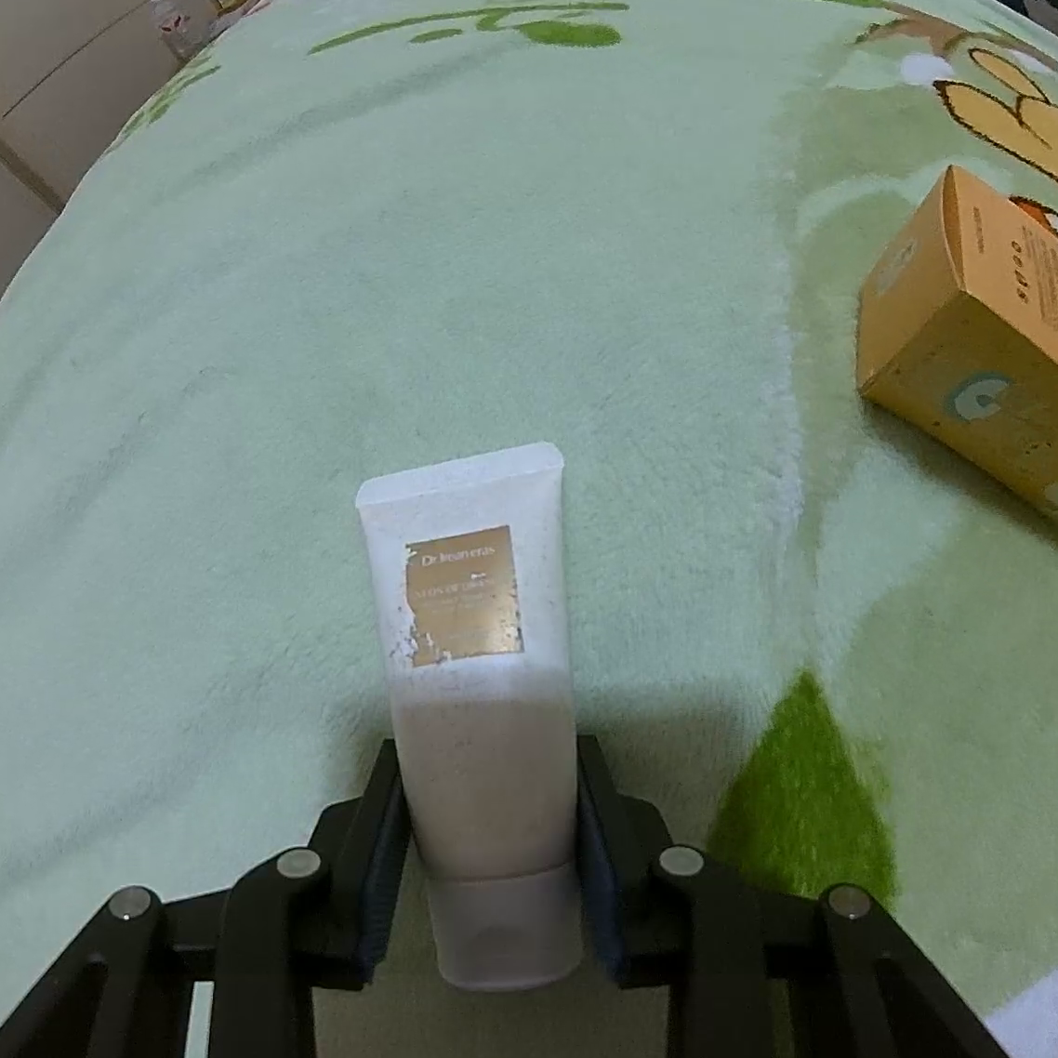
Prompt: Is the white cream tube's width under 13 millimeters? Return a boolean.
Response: false

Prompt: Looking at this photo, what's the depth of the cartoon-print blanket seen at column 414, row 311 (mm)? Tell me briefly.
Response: That's 117 millimeters.

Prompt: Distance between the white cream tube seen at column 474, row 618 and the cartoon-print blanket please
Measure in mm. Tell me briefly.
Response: About 74 millimeters.

